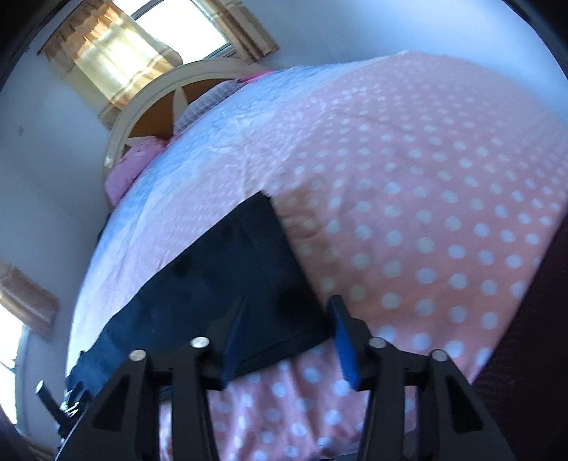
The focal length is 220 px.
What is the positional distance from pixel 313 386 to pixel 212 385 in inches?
2.70

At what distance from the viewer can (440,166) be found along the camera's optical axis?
138mm

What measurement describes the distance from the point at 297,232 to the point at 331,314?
0.08 meters

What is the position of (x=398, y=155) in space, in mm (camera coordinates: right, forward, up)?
(99, 165, 77)

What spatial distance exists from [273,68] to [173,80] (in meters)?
0.95

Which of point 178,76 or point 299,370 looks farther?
point 178,76

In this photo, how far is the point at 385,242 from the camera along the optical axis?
0.427 feet

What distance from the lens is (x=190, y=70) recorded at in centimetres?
134.9

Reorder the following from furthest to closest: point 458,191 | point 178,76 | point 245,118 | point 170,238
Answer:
point 178,76 > point 245,118 > point 170,238 > point 458,191

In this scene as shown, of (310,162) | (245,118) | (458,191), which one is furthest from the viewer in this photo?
(245,118)

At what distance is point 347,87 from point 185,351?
427 mm

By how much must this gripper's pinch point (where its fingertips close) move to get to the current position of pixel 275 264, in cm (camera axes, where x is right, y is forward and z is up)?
(-0.8, 1.5, 2.2)

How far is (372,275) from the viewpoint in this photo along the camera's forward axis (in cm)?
12.4

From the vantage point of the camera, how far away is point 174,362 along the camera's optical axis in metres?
0.06

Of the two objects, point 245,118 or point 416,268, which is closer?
point 416,268

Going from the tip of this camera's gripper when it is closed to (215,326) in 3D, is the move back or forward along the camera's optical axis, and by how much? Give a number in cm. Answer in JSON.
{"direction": "back", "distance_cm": 4.3}

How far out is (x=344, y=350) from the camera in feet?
0.26

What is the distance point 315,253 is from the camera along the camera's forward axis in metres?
0.15

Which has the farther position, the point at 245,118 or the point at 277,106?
the point at 245,118

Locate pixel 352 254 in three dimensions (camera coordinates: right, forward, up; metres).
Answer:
(0.043, 0.138, -0.008)

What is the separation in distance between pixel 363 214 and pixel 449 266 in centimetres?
7.2

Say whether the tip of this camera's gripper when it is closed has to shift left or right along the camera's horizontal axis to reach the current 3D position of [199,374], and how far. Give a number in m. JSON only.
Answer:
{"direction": "left", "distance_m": 0.030}

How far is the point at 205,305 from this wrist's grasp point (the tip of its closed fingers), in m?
0.08

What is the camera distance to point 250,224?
0.558 ft

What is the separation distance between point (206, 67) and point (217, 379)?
2.20m

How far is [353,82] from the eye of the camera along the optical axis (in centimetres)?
31.3

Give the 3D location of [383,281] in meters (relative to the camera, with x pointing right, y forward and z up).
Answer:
(0.057, 0.118, -0.023)
